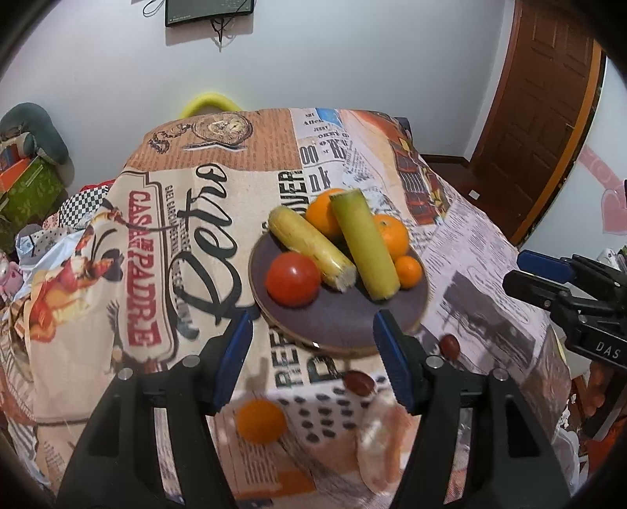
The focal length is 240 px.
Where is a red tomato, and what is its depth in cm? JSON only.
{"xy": [292, 278], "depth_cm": 20.4}
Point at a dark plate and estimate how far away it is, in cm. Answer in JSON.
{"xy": [336, 324], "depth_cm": 21.8}
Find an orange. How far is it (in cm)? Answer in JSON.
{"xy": [395, 234], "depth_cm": 25.7}
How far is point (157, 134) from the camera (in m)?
0.37
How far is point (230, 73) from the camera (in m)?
0.88
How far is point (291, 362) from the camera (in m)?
0.20
